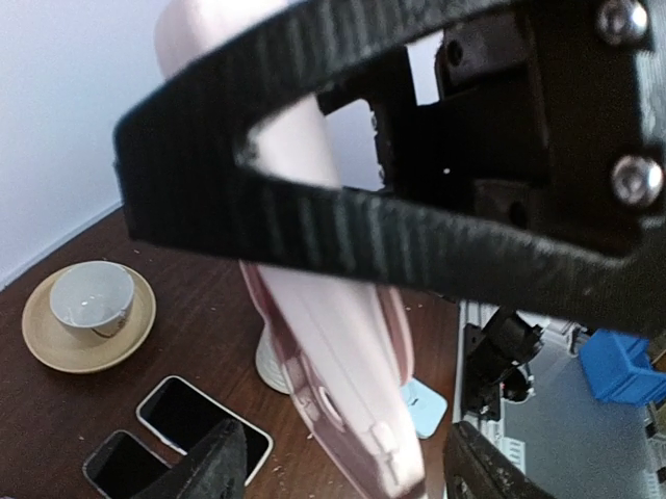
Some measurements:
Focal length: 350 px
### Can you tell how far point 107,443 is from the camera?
The range from the camera to point 107,443 is 28.5 centimeters.

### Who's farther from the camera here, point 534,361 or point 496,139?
Between point 496,139 and point 534,361, the one that lies farther from the camera is point 534,361.

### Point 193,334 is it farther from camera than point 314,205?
Yes

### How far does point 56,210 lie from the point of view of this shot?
The camera depth at point 56,210 is 47.4 centimeters.

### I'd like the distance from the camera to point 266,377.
The camera depth at point 266,377 is 41.6 centimeters.

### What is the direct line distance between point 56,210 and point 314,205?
Point 56,210 and point 314,205 sit about 67.2 centimeters from each other.

